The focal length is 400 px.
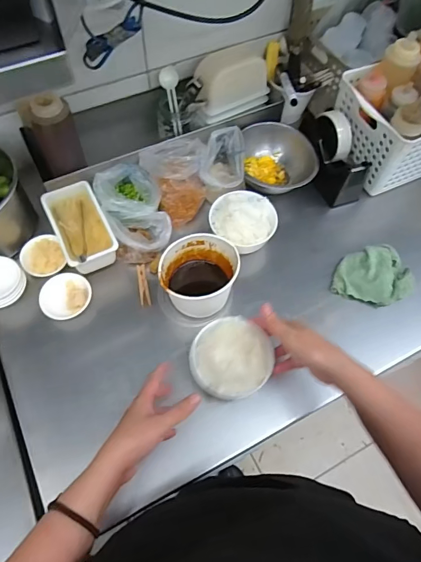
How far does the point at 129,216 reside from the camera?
24.45 inches

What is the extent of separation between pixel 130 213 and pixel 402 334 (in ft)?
3.040

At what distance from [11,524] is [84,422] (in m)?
0.139

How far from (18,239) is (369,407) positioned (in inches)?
21.89

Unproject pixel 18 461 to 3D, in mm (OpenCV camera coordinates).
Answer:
(-247, 233, 510)

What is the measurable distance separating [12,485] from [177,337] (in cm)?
27.9

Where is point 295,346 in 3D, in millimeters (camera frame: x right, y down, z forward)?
(99, 76, 462)

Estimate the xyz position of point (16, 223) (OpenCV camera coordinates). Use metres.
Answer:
(-0.297, -0.088, 0.605)

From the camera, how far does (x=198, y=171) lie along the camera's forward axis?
0.642 m

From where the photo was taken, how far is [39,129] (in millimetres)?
549

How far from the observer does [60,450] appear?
50.6 cm

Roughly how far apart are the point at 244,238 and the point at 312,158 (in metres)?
0.219

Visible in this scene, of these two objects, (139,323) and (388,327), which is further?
(388,327)

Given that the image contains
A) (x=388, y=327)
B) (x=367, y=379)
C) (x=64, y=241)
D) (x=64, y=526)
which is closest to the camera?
(x=64, y=526)

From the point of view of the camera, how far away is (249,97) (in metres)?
0.728

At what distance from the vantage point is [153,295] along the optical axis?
60.5 cm

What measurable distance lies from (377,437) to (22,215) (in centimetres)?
57.6

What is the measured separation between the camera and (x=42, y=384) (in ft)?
1.769

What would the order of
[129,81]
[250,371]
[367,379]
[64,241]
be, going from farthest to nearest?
[129,81], [64,241], [250,371], [367,379]

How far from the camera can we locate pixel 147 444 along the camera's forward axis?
1.339 feet

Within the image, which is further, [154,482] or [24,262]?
[24,262]

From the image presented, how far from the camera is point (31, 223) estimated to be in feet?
2.135

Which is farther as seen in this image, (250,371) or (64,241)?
(64,241)
